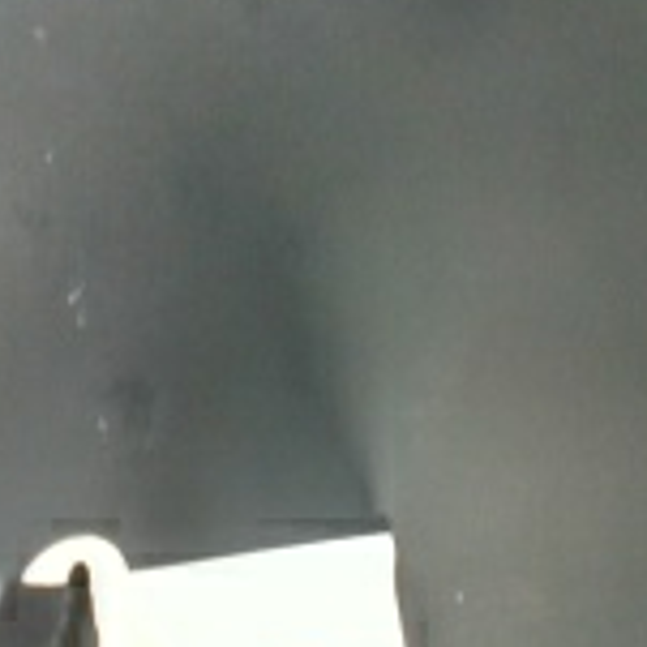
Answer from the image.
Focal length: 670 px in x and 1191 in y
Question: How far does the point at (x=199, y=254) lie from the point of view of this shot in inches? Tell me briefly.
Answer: 5.1 inches or so.

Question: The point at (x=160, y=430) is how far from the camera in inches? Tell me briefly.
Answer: Maybe 5.3 inches.

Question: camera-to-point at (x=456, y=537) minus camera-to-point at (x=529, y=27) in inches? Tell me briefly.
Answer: 0.8 inches farther.

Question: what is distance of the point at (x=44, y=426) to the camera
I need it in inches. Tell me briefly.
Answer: Approximately 5.3 inches.

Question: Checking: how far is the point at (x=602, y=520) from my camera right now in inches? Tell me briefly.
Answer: About 5.9 inches.

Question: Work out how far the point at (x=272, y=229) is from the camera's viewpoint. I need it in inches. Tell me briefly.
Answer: 5.1 inches, roughly.

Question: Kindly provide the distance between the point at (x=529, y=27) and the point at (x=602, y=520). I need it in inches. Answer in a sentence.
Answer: My estimate is 2.5 inches.

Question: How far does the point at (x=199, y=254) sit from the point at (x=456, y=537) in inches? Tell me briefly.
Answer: Straight line: 2.5 inches.

